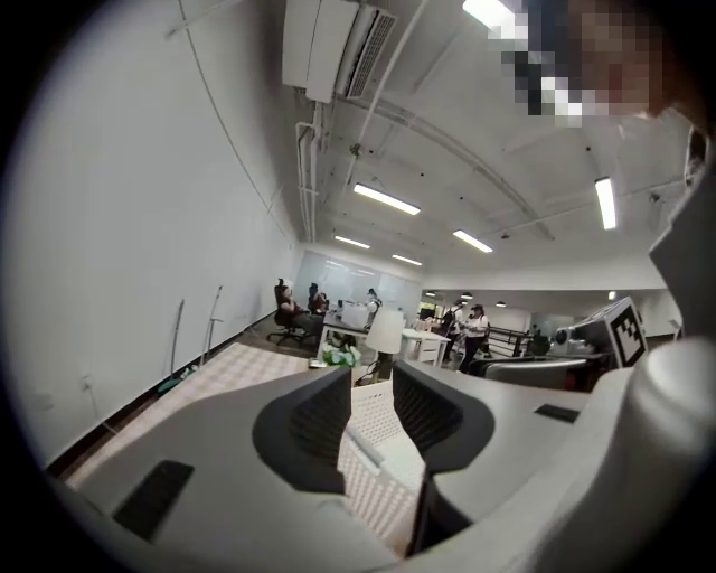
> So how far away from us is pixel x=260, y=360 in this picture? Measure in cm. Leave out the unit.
66
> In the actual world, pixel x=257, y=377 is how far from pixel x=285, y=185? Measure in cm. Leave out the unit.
316
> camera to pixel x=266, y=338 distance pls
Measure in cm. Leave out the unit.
264
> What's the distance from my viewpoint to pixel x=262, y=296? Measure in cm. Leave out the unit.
310
